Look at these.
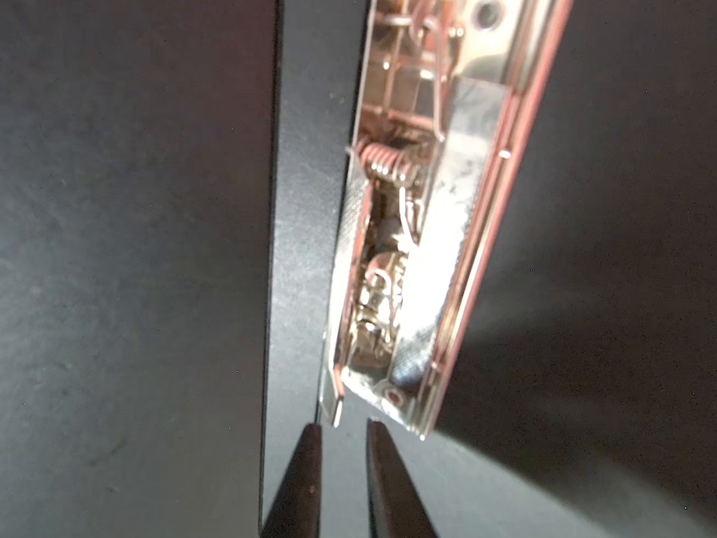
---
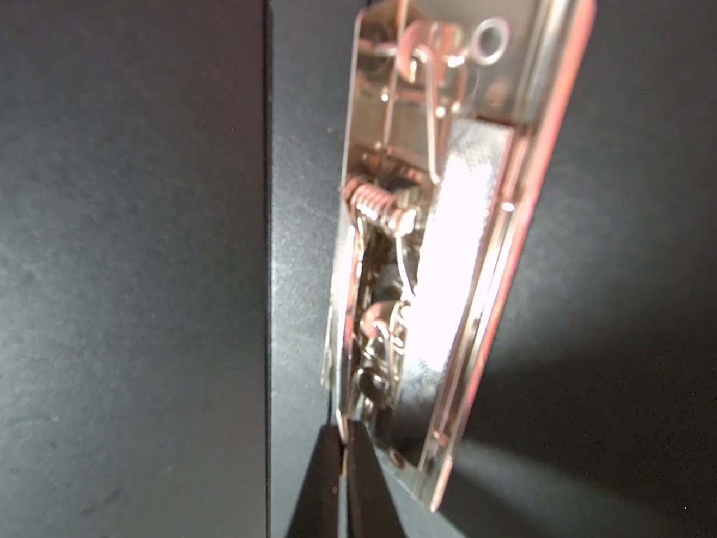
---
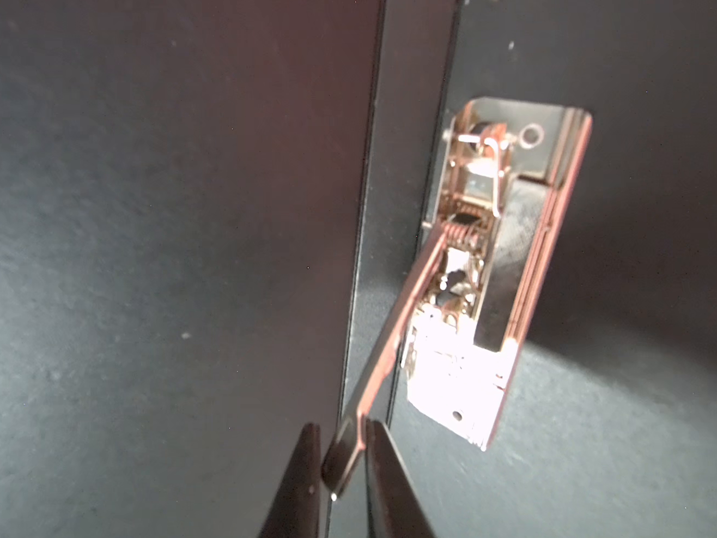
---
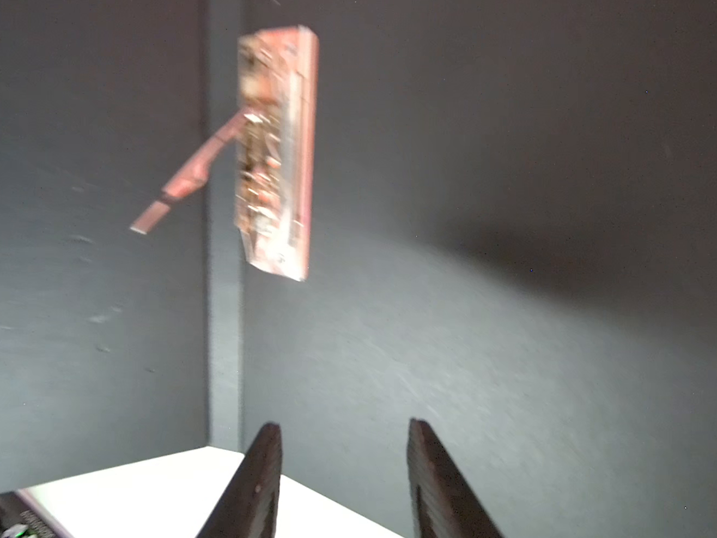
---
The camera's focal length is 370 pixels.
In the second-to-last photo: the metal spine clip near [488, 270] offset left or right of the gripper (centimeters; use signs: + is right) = +4
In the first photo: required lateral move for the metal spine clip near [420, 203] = right
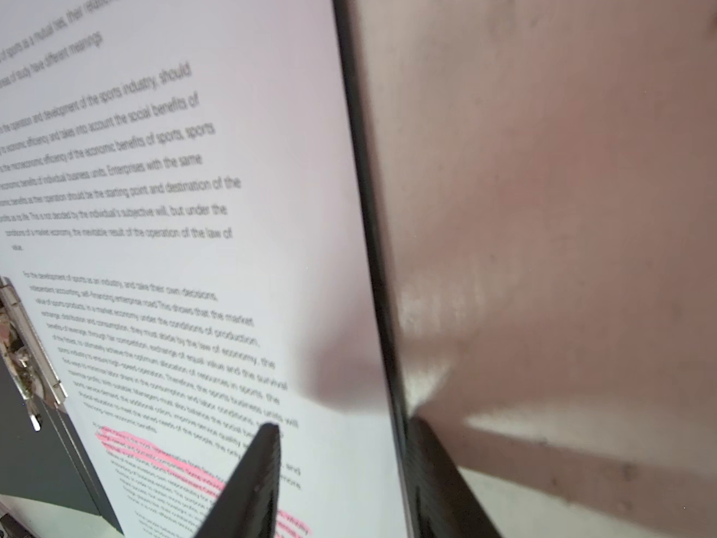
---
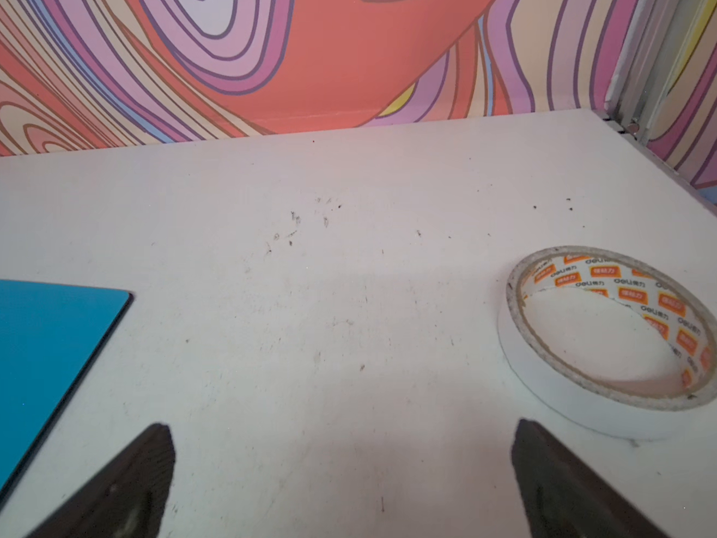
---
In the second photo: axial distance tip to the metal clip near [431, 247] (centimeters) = 1
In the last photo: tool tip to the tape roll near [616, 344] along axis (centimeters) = 8
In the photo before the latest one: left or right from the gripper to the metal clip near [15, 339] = left
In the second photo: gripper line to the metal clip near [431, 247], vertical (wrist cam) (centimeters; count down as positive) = -5
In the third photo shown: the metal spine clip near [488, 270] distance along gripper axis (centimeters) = 3
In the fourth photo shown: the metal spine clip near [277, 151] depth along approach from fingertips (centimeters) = 10
